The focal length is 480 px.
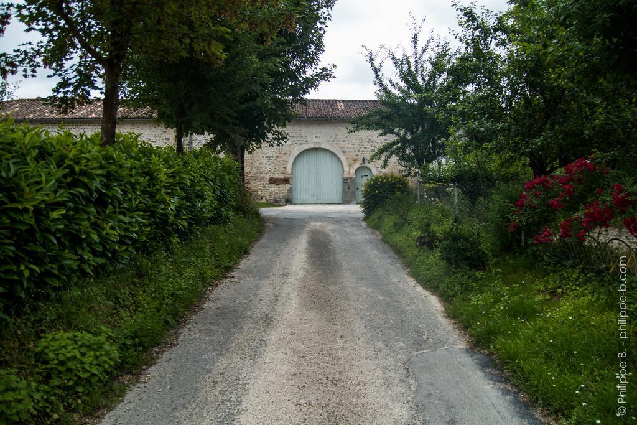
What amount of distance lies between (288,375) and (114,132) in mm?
5820

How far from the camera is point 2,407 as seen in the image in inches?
130

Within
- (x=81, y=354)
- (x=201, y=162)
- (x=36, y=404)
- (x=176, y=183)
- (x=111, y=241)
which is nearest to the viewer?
(x=36, y=404)

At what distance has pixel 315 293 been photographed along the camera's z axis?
24.6 feet

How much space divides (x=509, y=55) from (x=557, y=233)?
3568 millimetres

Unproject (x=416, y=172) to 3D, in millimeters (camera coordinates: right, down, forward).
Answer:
(3648, -1505, 18000)

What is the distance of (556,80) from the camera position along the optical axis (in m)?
7.61

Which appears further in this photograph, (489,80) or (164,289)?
(489,80)

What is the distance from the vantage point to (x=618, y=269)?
18.0 ft

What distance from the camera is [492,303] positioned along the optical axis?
20.7 feet

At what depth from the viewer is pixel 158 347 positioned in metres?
5.29

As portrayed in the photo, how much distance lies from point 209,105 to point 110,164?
20.2 ft

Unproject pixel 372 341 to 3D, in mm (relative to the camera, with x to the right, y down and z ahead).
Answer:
(618, 1480, 5555)

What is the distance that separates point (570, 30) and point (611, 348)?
3.37m

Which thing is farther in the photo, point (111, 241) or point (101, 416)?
point (111, 241)

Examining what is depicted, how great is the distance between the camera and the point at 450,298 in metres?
7.12

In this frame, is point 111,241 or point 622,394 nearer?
point 622,394

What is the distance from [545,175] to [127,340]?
7135 millimetres

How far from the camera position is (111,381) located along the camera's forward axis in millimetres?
4355

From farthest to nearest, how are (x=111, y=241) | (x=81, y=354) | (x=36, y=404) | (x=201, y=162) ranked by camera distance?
(x=201, y=162) > (x=111, y=241) > (x=81, y=354) > (x=36, y=404)

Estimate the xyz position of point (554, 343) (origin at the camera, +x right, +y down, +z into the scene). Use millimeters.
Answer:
(2281, 1262, 4672)

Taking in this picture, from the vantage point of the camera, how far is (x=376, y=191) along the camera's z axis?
661 inches

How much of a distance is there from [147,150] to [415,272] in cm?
509
